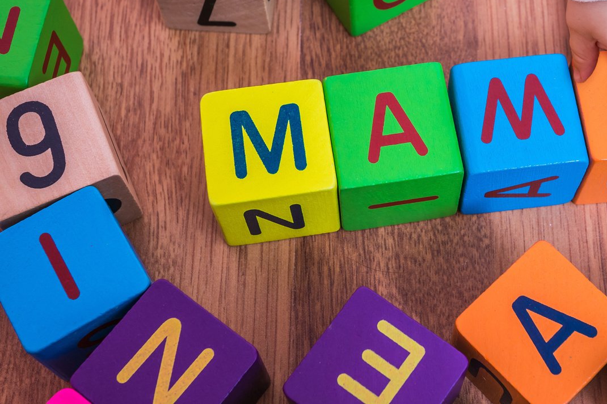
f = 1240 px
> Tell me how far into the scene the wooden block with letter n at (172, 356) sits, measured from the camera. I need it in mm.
462mm, roughly.
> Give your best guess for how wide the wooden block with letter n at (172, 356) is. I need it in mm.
Probably around 44mm.
